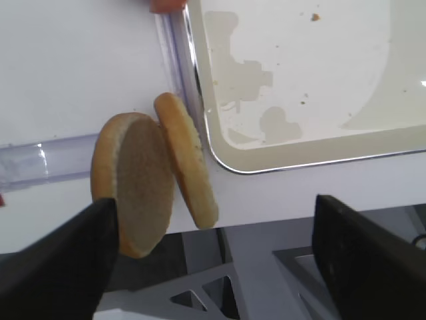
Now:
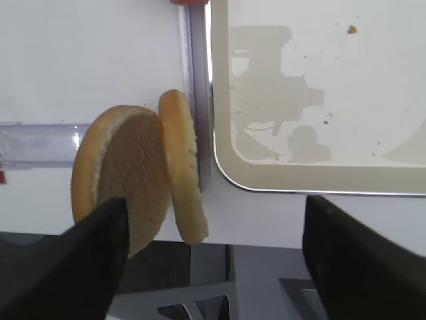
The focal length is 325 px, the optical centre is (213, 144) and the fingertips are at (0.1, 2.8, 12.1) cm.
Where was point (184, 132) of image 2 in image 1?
[187, 131]
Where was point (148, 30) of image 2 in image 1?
[128, 39]
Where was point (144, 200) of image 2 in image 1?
[153, 198]
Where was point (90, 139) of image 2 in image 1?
[102, 150]
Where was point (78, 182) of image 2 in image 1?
[97, 191]
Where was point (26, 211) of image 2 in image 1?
[29, 229]
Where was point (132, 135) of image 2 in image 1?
[135, 139]
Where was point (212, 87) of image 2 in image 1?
[199, 85]
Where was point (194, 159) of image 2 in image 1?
[201, 154]
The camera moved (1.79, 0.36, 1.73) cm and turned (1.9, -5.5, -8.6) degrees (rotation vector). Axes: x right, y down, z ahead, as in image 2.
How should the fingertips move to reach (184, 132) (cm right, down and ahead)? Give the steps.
Match in image 1: (187, 131)
Lens distortion: small
With the camera's turn undone = (187, 131) rotated by (-1.9, 5.5, 8.6) degrees = (220, 140)
Disparity in x = 220 - 184 = 36 px
Pixels from centre = 220 - 213 = 7 px
Depth = (focal length × move right - pixels from centre × move ahead) / disparity = (325 × 1.79 - 7 × 1.73) / 36 = (581.75 - 12.11) / 36 = 569.64 / 36 = 15.8 cm
Right of the camera = (x - centre x) × depth / focal length = (184 - 213) × 15.8 / 325 = -1.4 cm
Down from the camera = (y - centre y) × depth / focal length = (132 - 144) × 15.8 / 325 = -0.6 cm
Offset = (right, down, depth) - fingertips = (-1.4, -0.6, 15.8) - (0.1, 2.8, 12.1) = (-1.5, -3.4, 3.7) cm
Between the fingers? no
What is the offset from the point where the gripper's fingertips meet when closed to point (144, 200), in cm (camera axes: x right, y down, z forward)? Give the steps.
Match in image 1: (153, 198)
Lens distortion: small
With the camera's turn undone = (153, 198) rotated by (-1.9, 5.5, 8.6) degrees = (176, 201)
Disparity in x = 176 - 144 = 32 px
Pixels from centre = 176 - 213 = -37 px
Depth = (focal length × move right - pixels from centre × move ahead) / disparity = (325 × 1.79 - (-37) × 1.73) / 32 = (581.75 - (-64.01)) / 32 = 645.76 / 32 = 20.2 cm
Right of the camera = (x - centre x) × depth / focal length = (144 - 213) × 20.2 / 325 = -4.3 cm
Down from the camera = (y - centre y) × depth / focal length = (200 - 144) × 20.2 / 325 = 3.5 cm
Offset = (right, down, depth) - fingertips = (-4.3, 3.5, 20.2) - (0.1, 2.8, 12.1) = (-4.4, 0.7, 8.1) cm
Between the fingers? no
